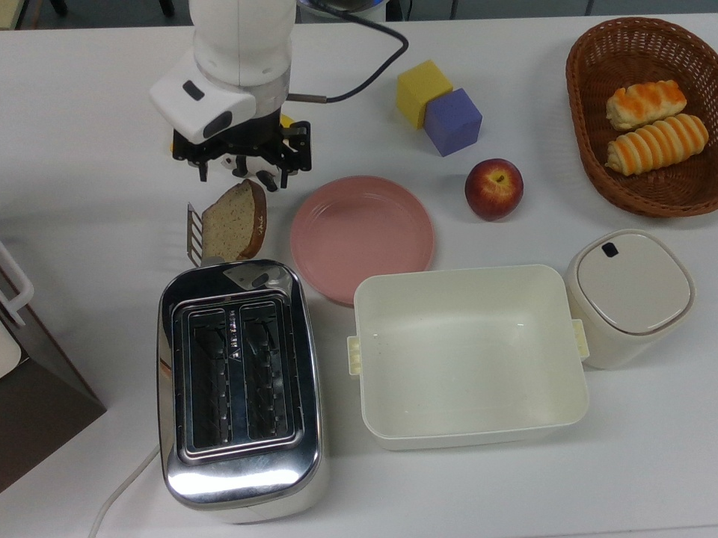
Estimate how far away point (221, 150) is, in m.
0.722
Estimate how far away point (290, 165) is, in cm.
76.5
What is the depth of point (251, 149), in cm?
71.8
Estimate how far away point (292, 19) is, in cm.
55.8
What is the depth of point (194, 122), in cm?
59.1
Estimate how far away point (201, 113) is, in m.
0.593
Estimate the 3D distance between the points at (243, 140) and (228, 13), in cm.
17.2
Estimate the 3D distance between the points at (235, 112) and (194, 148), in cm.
15.9
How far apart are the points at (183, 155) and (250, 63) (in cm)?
20.6
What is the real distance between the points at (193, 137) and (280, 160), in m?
0.160
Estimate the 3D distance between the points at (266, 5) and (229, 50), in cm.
5.7
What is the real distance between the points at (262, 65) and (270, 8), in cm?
6.6
